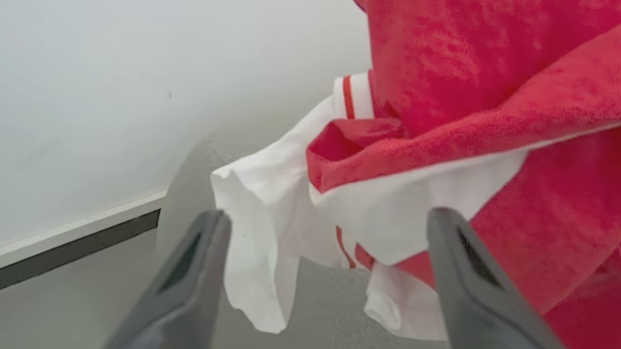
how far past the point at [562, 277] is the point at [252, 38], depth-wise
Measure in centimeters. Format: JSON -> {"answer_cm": 56.8}
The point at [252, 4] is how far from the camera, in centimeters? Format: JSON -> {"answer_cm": 67.3}
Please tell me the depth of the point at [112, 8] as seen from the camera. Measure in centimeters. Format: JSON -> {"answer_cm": 55.1}
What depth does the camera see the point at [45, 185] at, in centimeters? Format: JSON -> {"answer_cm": 59.4}
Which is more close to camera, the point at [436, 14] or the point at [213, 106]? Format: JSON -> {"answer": "point at [436, 14]"}
